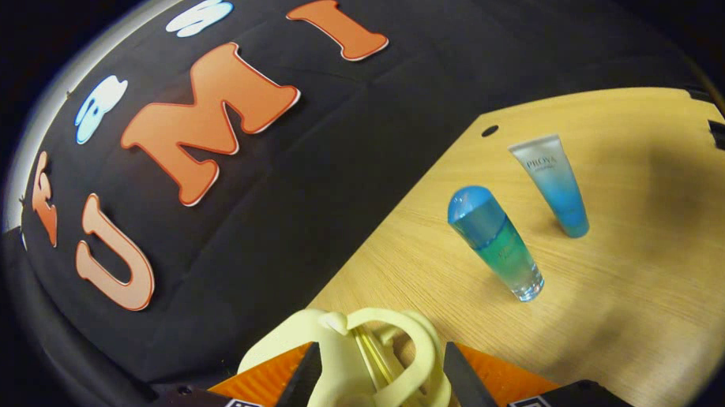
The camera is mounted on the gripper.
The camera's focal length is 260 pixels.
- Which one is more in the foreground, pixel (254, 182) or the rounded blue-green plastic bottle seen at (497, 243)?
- Looks like the rounded blue-green plastic bottle seen at (497, 243).
